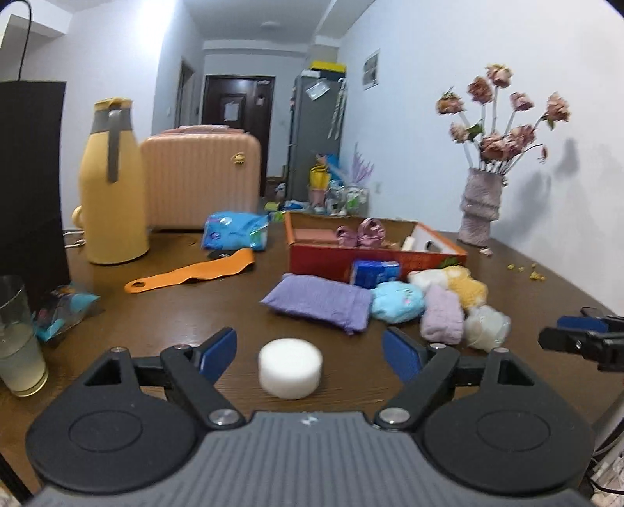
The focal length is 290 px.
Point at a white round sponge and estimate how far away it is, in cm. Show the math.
Position in the image: (291, 367)
Opposite edges: (258, 368), (322, 368)
Size in the image = 322 - 258 = 64 px
Actual size ≈ 5.8 cm
Distance = focal length * actual size / size in the image = 290 * 5.8 / 64 = 26.3 cm
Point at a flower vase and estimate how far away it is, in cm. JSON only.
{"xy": [480, 202], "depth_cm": 74.6}
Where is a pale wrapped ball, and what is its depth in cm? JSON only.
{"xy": [488, 326], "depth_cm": 30.2}
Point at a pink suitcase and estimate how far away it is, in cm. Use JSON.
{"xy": [201, 177], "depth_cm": 60.2}
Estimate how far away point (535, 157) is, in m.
0.710
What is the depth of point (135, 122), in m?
2.138
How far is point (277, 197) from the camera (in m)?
4.046
